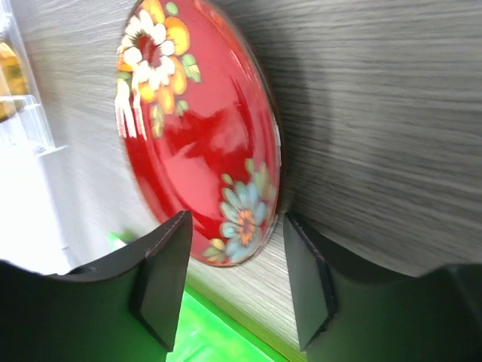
Input: left shift needed to align gripper with the red plate at pixel (196,122)?
Output: yes
Input: How far must the jaws travel forward to reach the level of the red plate at pixel (196,122), in metres? Answer in a sentence.
Output: Along where the gripper points, the separation between its tips and the red plate at pixel (196,122) is 0.053m.
